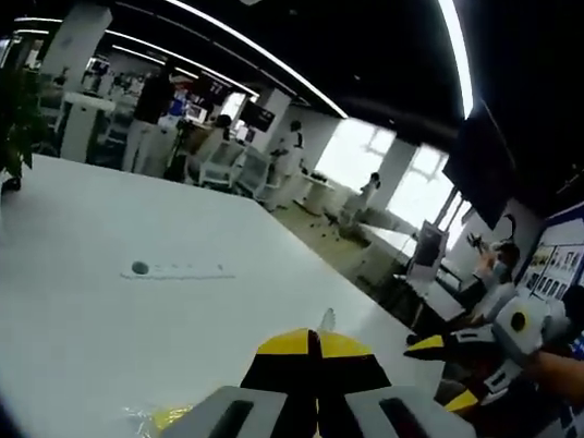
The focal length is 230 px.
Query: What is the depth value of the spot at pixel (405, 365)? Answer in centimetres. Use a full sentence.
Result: From the viewpoint of this photo, the spot at pixel (405, 365) is 46.9 centimetres away.
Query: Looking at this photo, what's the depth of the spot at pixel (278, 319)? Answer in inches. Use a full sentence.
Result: Measured from the camera, the spot at pixel (278, 319) is 19.2 inches away.
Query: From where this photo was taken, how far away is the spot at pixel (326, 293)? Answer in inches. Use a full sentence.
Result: The spot at pixel (326, 293) is at a depth of 27.3 inches.
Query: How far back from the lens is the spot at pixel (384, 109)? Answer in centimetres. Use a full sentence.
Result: The spot at pixel (384, 109) lies at roughly 405.8 centimetres from the camera.
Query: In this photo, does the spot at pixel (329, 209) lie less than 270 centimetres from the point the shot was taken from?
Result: no
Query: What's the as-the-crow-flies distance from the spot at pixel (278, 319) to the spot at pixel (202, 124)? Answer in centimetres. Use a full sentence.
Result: In the real scene, the spot at pixel (278, 319) and the spot at pixel (202, 124) are separated by 327.4 centimetres, point to point.
